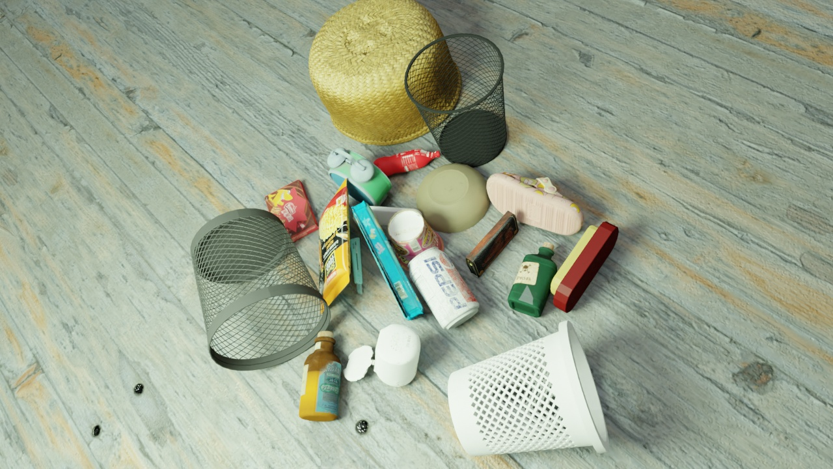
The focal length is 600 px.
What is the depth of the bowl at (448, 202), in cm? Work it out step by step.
Edges: (416, 201), (489, 202)
Physical span ≈ 14.7 cm
Apparent span = sqrt((489 - 416)^2 + (202 - 201)^2) = 73 px
Depth = focal length * physical span / apparent span = 600 * 14.7 / 73 = 120.8 cm
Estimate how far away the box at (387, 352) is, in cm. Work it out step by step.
Edges: (348, 356), (419, 356)
Physical span ≈ 12.5 cm
Apparent span = 419 - 348 = 71 px
Depth = focal length * physical span / apparent span = 600 * 12.5 / 71 = 105.6 cm
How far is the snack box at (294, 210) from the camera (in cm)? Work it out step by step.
Edges: (280, 188), (305, 236)
Physical span ≈ 11.7 cm
Apparent span = sqrt((305 - 280)^2 + (236 - 188)^2) = 54 px
Depth = focal length * physical span / apparent span = 600 * 11.7 / 54 = 130.0 cm
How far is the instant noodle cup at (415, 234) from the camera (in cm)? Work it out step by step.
Edges: (401, 209), (421, 252)
Physical span ≈ 9.0 cm
Apparent span = sqrt((421 - 401)^2 + (252 - 209)^2) = 47 px
Depth = focal length * physical span / apparent span = 600 * 9.0 / 47 = 114.9 cm
